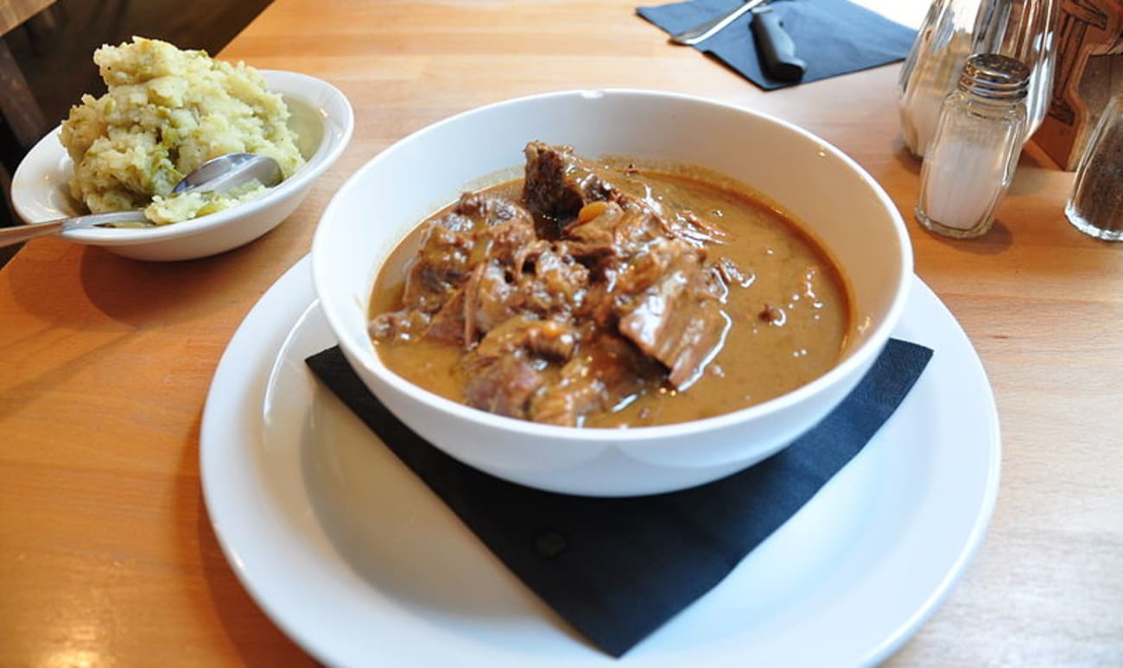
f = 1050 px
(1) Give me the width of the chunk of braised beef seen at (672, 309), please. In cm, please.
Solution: 3.6 centimetres.
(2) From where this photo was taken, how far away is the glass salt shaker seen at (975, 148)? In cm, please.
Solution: 49.2 centimetres.
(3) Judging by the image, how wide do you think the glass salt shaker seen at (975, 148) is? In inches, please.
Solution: 1.6 inches.
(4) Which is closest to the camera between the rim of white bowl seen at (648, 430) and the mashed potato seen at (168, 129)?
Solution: The rim of white bowl.
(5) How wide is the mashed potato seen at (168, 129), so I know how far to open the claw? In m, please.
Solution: 0.112 metres.
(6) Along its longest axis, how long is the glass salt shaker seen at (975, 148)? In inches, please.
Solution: 3.4 inches.
